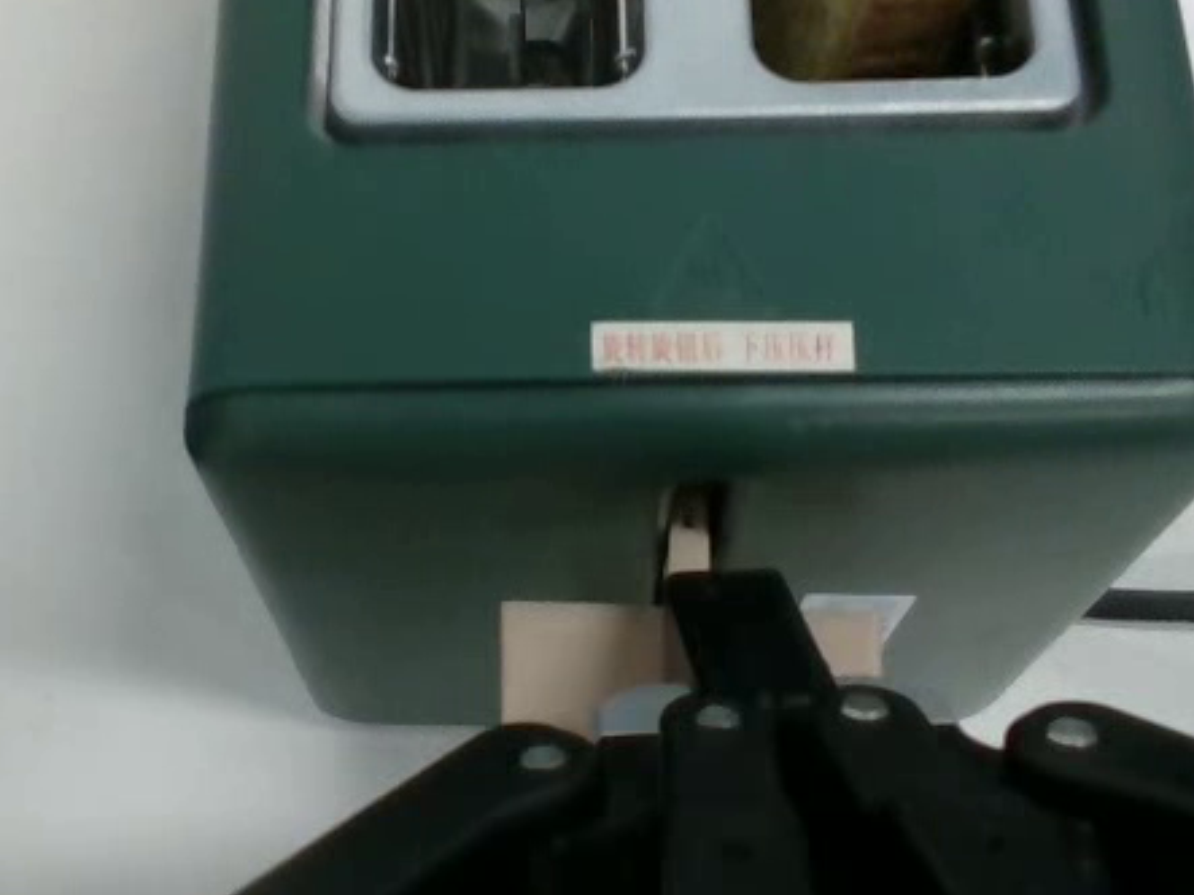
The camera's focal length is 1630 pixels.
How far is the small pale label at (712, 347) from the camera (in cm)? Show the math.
Actual size ≈ 3.0 cm
Opposite edges: (591, 347), (853, 347)
Apparent size = 853 − 591 = 262 px
Depth = focal length × actual size ÷ apparent size = 1630 × 3.0 ÷ 262 = 18.7 cm
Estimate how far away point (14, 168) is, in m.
0.390
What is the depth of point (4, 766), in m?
0.335
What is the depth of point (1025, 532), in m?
0.213
